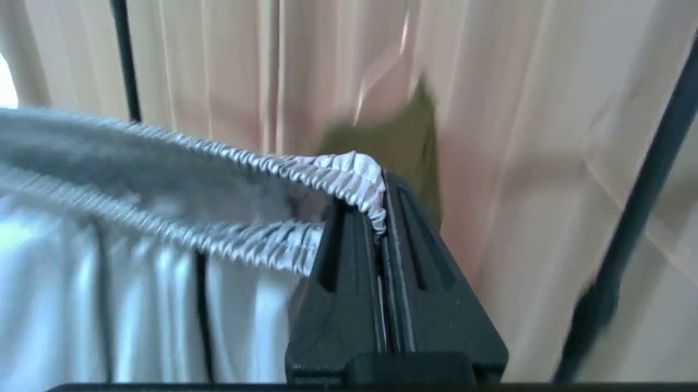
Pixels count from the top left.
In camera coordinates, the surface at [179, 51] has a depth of 0.743 meters.
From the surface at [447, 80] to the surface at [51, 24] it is 0.961 meters.
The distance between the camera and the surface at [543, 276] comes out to 0.622 meters.
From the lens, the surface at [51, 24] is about 0.849 meters away.
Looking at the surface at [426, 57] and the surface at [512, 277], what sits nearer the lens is the surface at [426, 57].
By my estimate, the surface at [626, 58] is 0.460 meters from the camera.
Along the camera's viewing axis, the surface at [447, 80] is 0.560 meters out.
